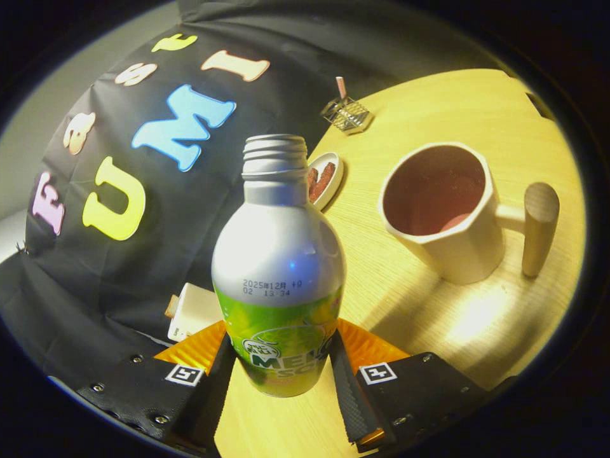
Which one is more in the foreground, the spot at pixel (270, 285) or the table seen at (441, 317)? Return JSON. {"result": "spot at pixel (270, 285)"}
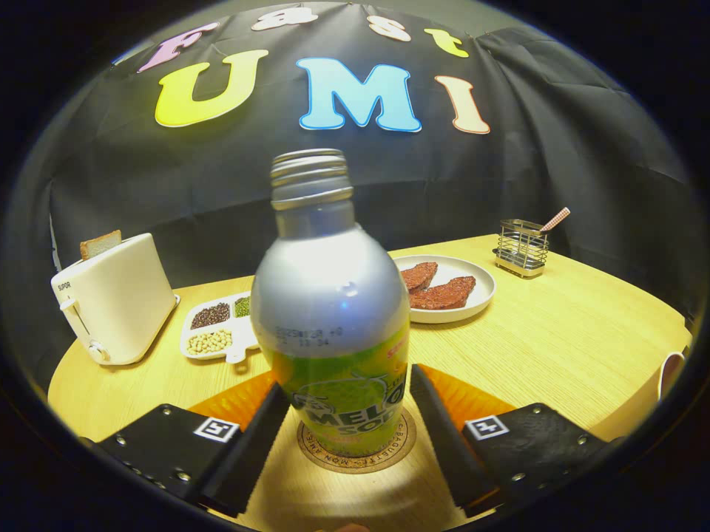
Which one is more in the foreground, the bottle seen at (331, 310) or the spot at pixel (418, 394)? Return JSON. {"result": "bottle seen at (331, 310)"}
